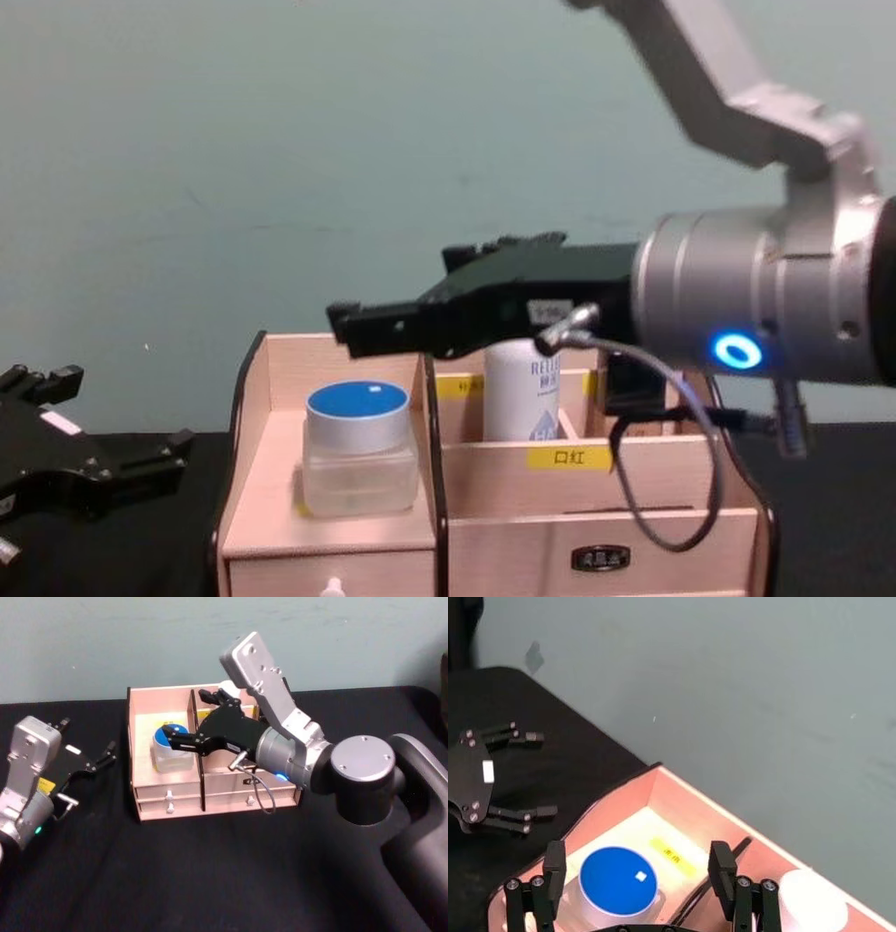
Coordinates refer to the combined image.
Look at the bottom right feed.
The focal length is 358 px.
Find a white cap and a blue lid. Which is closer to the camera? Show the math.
White cap: at (809, 910), depth ≈ 18.4 cm
Blue lid: at (617, 878), depth ≈ 23.6 cm
Comparison: 18.4 < 23.6
Answer: white cap
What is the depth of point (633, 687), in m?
0.577
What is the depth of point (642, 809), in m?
0.376
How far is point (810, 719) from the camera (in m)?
0.397
